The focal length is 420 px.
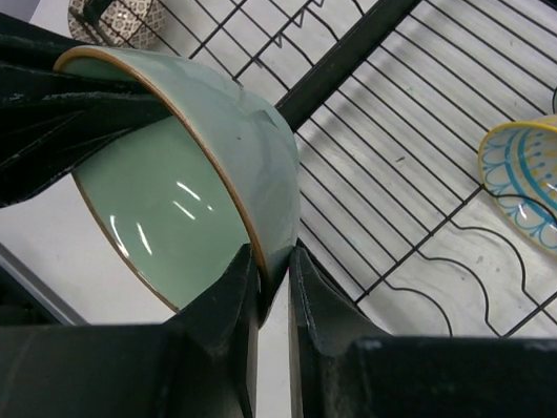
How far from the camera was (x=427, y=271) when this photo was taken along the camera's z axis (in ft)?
1.14

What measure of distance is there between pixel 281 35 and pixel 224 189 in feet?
0.97

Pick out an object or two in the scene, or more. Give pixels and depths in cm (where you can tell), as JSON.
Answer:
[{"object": "patterned yellow bowl", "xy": [553, 194], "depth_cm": 30.4}, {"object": "brown-patterned bowl", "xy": [112, 1]}]

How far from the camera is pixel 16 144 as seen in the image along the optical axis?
0.470 feet

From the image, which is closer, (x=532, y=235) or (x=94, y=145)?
(x=94, y=145)

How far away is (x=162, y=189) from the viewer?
0.608 ft

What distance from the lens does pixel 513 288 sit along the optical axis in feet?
1.06

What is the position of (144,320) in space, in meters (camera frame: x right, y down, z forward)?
(-0.143, 0.120, 0.441)

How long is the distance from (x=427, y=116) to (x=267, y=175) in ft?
0.91

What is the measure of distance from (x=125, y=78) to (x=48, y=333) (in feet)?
0.46

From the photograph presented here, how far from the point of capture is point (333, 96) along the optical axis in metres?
0.39

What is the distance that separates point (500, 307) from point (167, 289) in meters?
0.27

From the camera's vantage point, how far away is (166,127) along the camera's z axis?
0.17 m

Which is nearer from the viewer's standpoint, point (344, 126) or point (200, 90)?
point (200, 90)

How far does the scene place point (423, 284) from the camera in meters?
0.35

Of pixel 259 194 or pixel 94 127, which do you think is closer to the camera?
pixel 259 194

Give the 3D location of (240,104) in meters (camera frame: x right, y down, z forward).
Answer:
(-0.013, -0.035, 0.138)

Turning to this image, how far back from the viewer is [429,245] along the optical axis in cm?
34.9
